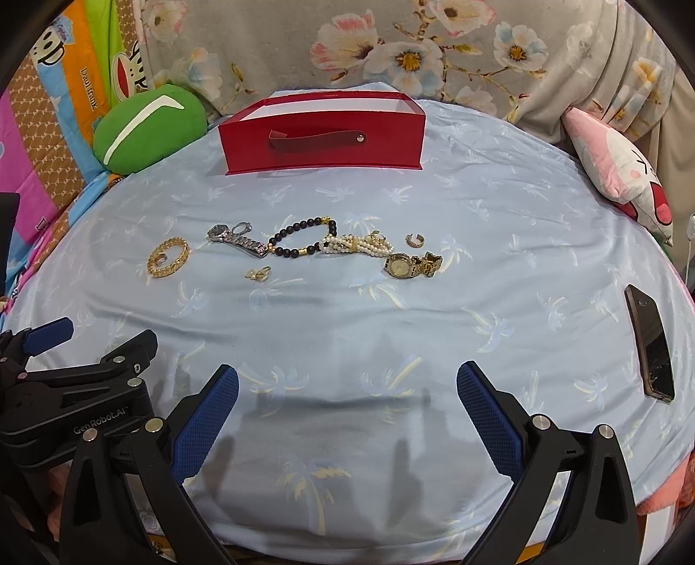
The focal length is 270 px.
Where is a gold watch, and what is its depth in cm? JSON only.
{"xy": [399, 265], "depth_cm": 23.1}
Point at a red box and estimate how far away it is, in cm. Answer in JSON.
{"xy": [336, 128], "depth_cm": 34.1}
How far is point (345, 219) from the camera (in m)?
0.29
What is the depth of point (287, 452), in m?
0.14
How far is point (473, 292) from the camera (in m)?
0.22
